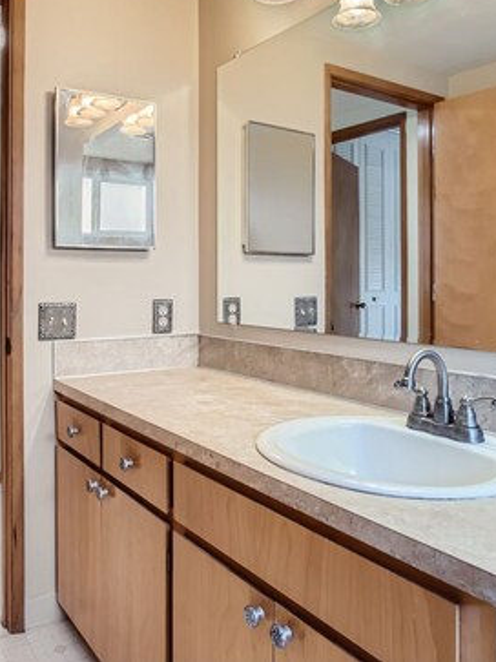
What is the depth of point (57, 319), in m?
1.881
